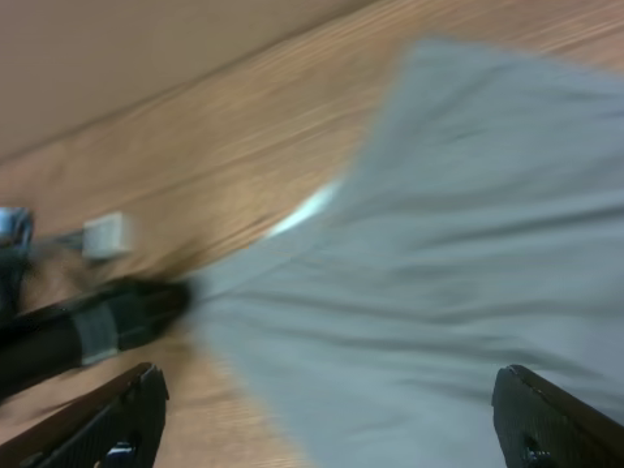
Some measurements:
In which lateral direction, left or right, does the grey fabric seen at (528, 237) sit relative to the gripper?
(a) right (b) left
a
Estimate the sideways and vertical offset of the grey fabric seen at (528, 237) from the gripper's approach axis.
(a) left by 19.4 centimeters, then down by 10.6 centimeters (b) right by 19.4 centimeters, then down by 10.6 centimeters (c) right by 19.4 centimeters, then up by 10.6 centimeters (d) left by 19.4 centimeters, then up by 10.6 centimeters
b
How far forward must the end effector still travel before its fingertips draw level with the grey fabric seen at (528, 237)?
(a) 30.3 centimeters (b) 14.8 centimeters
a
